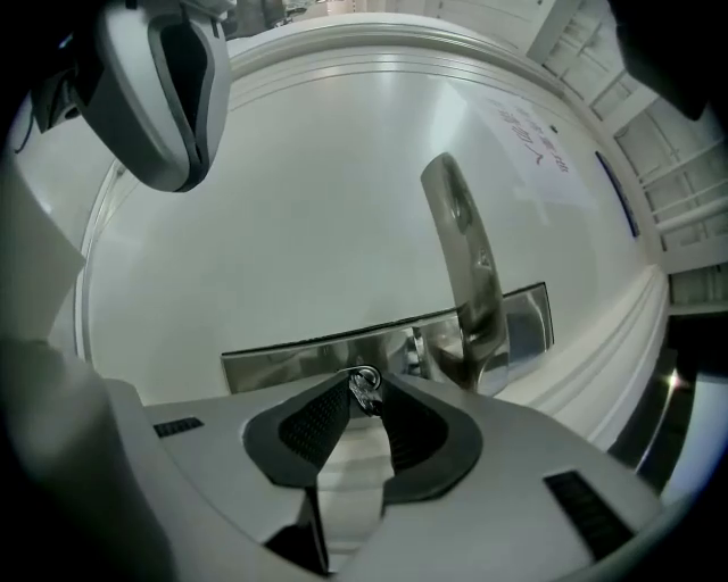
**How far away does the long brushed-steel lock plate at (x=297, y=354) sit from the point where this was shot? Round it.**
13cm

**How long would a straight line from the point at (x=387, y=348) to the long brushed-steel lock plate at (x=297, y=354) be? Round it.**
7cm

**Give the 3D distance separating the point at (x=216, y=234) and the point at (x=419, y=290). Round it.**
21cm

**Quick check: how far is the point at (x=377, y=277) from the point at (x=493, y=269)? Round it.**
9cm

